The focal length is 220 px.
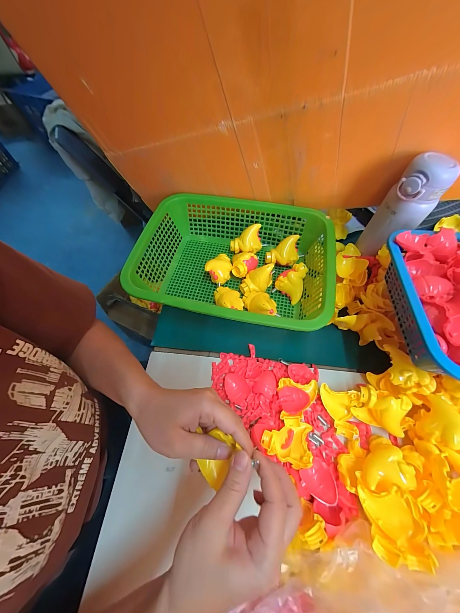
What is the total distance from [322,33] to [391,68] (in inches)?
10.55

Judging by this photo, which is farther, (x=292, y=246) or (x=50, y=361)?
(x=292, y=246)

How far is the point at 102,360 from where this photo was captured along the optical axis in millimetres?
288

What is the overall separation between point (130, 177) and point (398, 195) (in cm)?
48.5

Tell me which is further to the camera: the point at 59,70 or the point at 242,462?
the point at 59,70

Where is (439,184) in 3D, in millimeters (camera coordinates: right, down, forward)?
(284, -165, 304)

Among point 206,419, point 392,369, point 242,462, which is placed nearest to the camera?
point 242,462

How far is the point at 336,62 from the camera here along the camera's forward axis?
0.279 meters

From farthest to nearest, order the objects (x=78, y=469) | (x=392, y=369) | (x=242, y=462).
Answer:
(x=392, y=369) → (x=78, y=469) → (x=242, y=462)

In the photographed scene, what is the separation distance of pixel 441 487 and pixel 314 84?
0.534 metres

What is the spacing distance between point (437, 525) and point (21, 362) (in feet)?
1.538

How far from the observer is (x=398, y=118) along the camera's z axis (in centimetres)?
30.0

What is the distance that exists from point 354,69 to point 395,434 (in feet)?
1.745

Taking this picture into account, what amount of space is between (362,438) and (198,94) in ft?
1.673

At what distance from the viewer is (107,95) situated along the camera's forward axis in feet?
1.065

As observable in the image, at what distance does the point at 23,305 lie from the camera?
22.6 centimetres

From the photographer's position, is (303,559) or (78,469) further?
(78,469)

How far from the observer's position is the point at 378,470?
0.282 meters

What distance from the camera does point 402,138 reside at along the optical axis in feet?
1.044

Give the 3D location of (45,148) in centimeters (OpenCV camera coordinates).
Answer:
(-153.5, -131.1, 186.2)

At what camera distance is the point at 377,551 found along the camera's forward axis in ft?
0.767

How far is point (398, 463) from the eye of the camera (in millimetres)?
280

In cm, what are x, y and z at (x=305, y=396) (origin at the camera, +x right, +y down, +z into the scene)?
(11.6, 13.8, 34.3)
